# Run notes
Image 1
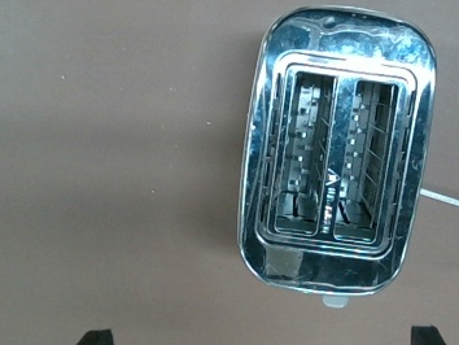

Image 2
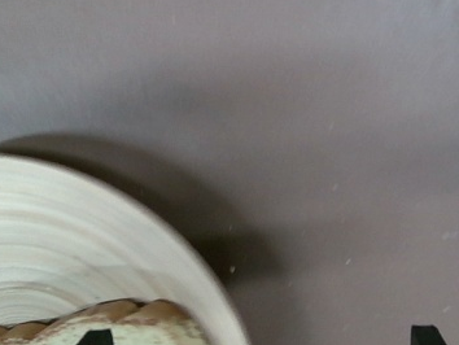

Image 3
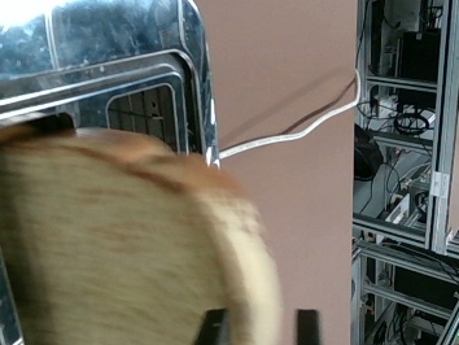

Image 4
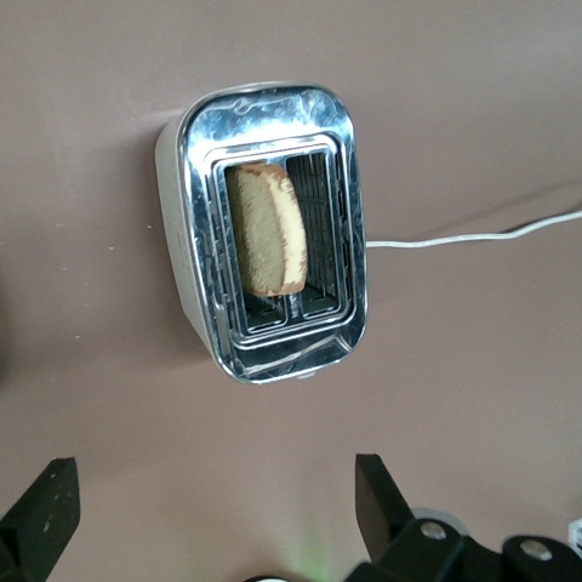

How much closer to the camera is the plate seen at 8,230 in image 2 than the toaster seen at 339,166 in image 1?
15.0 centimetres

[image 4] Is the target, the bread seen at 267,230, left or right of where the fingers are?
Right

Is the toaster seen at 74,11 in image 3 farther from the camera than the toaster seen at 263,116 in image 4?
No

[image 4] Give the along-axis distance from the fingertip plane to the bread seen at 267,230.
20.3 centimetres

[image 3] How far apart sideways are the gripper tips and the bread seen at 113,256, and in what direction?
Left by 5.3 centimetres

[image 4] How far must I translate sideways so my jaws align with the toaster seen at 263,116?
Right by 2.4 centimetres

